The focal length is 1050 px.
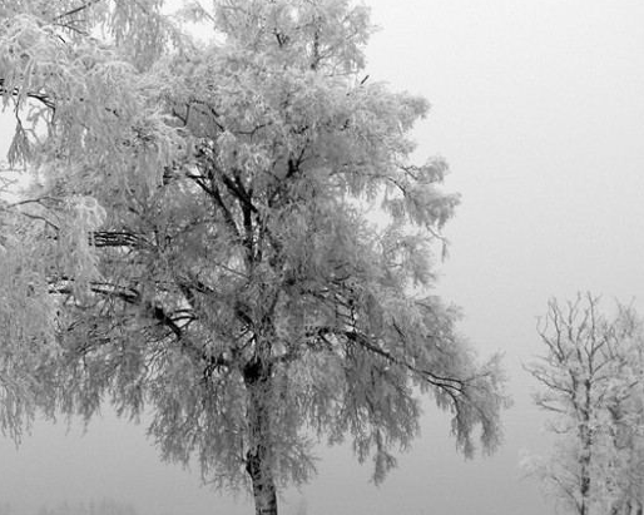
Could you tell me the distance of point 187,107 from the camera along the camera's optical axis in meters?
21.6

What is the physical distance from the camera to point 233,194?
22761 millimetres

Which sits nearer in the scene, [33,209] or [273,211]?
[33,209]

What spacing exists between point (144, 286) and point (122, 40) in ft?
27.6

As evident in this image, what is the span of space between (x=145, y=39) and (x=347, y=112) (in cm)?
813

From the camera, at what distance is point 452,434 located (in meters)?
25.2

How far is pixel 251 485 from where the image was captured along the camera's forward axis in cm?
2301

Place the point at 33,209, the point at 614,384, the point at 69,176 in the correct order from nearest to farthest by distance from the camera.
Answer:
the point at 33,209 < the point at 69,176 < the point at 614,384

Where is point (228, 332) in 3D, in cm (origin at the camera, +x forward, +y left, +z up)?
(2185, 195, -156)

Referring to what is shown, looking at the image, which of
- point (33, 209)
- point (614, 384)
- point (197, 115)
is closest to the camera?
point (33, 209)

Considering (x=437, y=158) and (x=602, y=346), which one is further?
(x=602, y=346)

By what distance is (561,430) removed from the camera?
4852 centimetres

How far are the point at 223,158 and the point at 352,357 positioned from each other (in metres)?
5.69

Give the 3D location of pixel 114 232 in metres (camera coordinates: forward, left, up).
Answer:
(21.63, 4.33, 0.53)

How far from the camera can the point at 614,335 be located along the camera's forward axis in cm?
5024

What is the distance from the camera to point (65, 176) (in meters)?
18.4

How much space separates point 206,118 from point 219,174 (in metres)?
1.27

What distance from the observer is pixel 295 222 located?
21.6 meters

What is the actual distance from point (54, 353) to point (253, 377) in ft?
31.9

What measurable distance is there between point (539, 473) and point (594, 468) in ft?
9.31

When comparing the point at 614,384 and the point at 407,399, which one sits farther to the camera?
the point at 614,384

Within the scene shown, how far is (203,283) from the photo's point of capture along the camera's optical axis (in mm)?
22265

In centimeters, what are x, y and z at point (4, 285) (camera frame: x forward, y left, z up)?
(1131, 353, -31)
